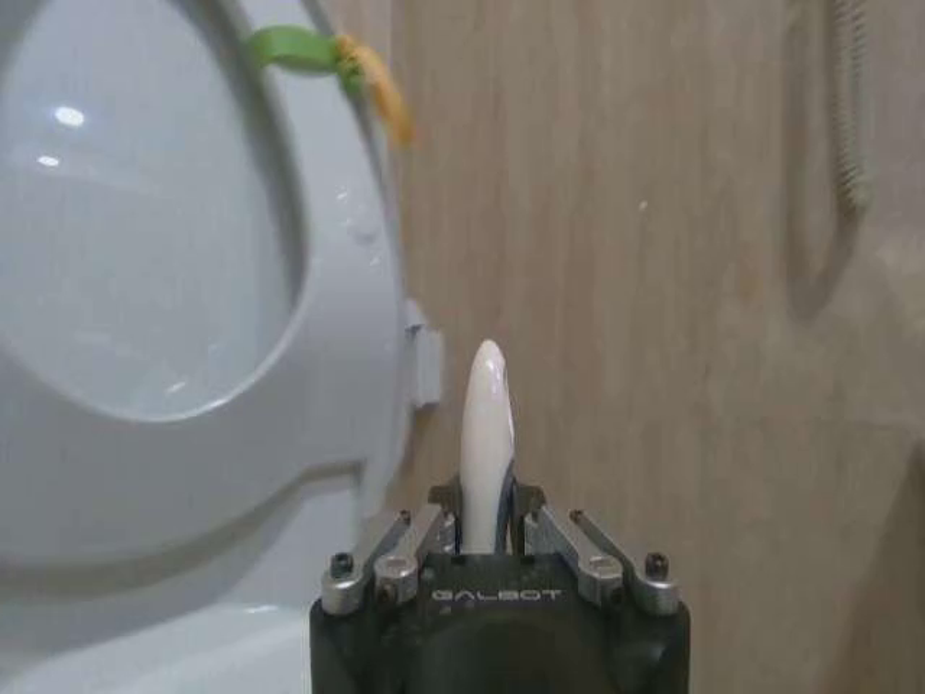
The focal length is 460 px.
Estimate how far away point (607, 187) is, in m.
0.598
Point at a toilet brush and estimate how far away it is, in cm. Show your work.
Position in the image: (487, 425)
Endpoints: (461, 445), (515, 449)
Size in pixels = √((515 − 461)² + (449 − 445)²) = 54 px
Physical size ≈ 2.2 cm
Distance = focal length × physical size ÷ size in pixels = 460 × 2.2 ÷ 54 = 18.7 cm
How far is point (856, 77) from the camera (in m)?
0.432
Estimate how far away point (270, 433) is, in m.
0.331
